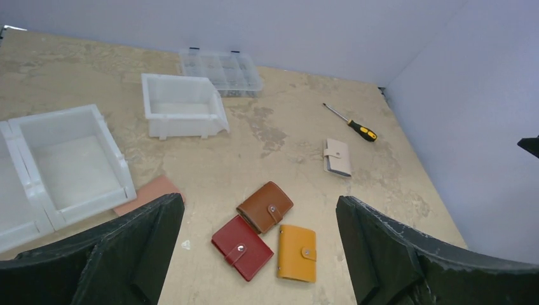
Ignore everything else; how wide is the card holder @ (296,267)? Reply in plain English.
The true width of the card holder @ (296,267) is 3.1 inches.
need width of the dark red wallet @ (248,253)
Reply in plain English.
The width of the dark red wallet @ (248,253) is 4.1 inches.
narrower than 2 inches, the white wallet @ (337,165)? Answer yes or no.
no
